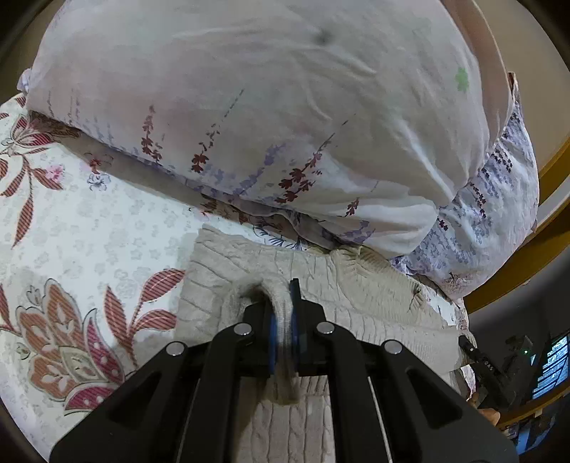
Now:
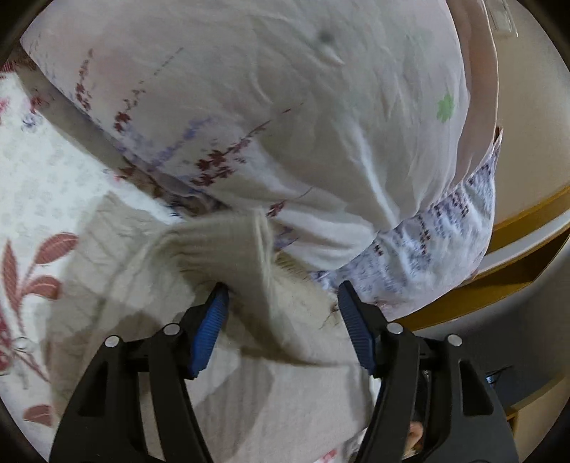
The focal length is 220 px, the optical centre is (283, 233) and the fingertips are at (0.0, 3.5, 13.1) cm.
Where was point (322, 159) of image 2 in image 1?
[381, 155]
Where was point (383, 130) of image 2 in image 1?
[421, 117]
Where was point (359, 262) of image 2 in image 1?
[429, 241]
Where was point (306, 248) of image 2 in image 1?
[383, 237]
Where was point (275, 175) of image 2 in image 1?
[347, 178]
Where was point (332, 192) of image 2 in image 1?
[395, 180]
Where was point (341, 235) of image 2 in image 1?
[409, 218]
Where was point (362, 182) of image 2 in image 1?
[417, 165]
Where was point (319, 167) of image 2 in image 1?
[381, 162]
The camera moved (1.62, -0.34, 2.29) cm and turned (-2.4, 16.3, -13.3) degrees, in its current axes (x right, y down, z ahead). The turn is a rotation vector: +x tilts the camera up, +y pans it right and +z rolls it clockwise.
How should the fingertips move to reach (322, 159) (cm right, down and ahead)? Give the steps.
In image 1: (381, 155)
Lens distortion: too large to triangulate
Estimated depth ≈ 12.5 cm
Right of the camera ≈ 2.3 cm
Down from the camera ≈ -4.4 cm
Offset = (right, down, depth) - fingertips = (2.3, -4.4, 12.5) - (0.0, 3.5, 13.1) = (2.3, -7.9, -0.6) cm
Between the fingers? no
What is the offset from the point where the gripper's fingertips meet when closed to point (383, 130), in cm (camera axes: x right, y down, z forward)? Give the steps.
In image 1: (421, 117)
Lens distortion: too large to triangulate
Estimated depth ≈ 11.1 cm
Right of the camera ≈ 5.9 cm
Down from the camera ≈ -6.1 cm
Offset = (right, down, depth) - fingertips = (5.9, -6.1, 11.1) - (0.0, 3.5, 13.1) = (5.9, -9.6, -2.0) cm
Between the fingers? no
